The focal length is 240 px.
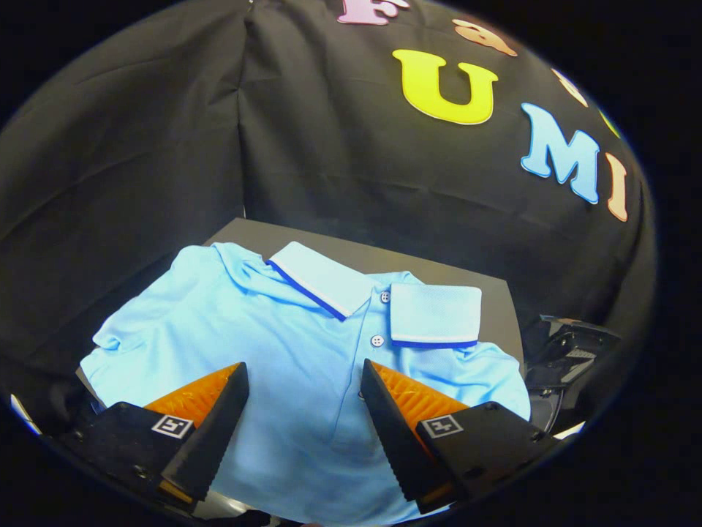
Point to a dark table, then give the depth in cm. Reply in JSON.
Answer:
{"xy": [495, 301], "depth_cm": 23.1}

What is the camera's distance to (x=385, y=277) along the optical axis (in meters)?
0.222

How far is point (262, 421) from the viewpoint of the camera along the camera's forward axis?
4.19 inches

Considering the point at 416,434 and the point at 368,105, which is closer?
the point at 416,434

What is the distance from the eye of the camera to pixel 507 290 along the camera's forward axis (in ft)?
0.804

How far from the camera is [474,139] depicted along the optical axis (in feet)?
1.779

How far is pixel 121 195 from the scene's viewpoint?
341 millimetres

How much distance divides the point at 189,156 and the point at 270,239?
475 mm

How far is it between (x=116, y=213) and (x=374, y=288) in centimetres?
60.7

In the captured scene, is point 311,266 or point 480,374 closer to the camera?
point 480,374

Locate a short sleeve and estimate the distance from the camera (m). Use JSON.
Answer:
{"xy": [123, 344], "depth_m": 0.115}

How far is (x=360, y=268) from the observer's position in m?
0.255

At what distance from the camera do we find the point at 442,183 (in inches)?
25.76

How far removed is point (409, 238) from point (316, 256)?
628 mm

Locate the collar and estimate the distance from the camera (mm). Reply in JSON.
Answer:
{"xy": [433, 311], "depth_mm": 164}

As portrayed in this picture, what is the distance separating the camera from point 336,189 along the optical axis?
0.730 metres

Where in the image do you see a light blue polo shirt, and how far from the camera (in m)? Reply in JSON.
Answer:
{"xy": [247, 329], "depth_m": 0.163}

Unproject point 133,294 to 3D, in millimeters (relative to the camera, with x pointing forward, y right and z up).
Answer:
(459, -602, -95)

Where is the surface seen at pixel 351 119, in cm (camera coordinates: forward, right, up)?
(57.8, 2.2, 47.8)

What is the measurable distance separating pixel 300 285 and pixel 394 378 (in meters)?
0.109

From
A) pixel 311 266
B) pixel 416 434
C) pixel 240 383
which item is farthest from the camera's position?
pixel 311 266
